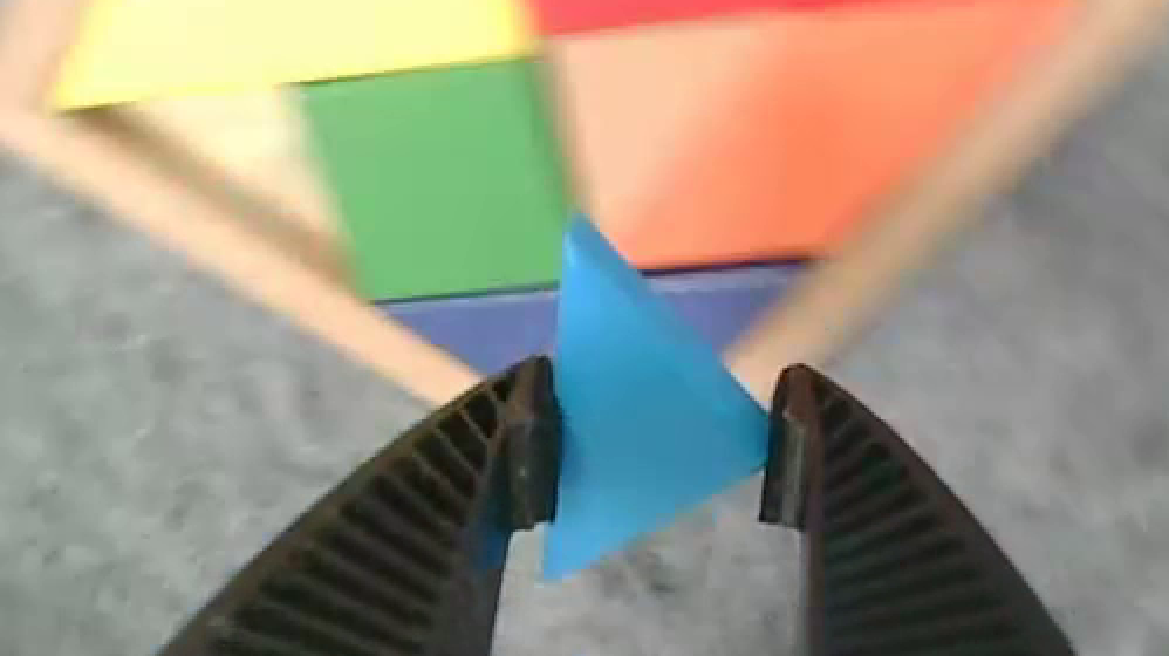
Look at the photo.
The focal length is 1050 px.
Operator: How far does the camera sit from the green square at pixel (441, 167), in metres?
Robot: 0.154 metres
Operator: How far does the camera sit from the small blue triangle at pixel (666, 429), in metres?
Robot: 0.127 metres
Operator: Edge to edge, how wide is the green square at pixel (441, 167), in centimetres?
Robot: 3.4 centimetres
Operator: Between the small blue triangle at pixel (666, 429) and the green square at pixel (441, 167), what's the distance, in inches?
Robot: 2.1 inches
